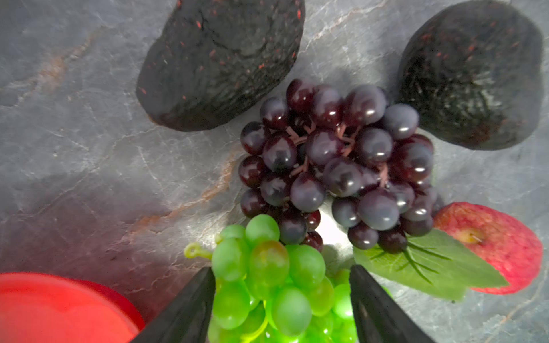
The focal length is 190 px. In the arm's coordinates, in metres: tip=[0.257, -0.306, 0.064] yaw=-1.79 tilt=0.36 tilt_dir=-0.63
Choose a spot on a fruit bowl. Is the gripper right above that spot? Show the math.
Fruit bowl: at (59, 309)
Spot straight below the gripper: (274, 280)
Gap right in the picture ≈ -0.138 m
Gap up in the picture ≈ -0.040 m
Picture right, in the arm's axes = (cos(yaw), sin(yaw)) = (cos(-1.79), sin(-1.79)) = (-0.217, -0.976)
Picture up, in the arm's axes = (-sin(yaw), cos(yaw)) = (0.976, -0.217)
Move = gap right · picture right + gap up · picture up = -0.138 · (-0.217, -0.976) + (-0.040) · (0.976, -0.217) = (-0.009, 0.143) m
Target = tip + move = (0.257, -0.306) + (-0.009, 0.143) = (0.248, -0.163) m
Distance to move = √((-0.009)² + 0.143²) = 0.143 m
Lined up (within 0.02 m)? 0.143 ≥ 0.02, so no
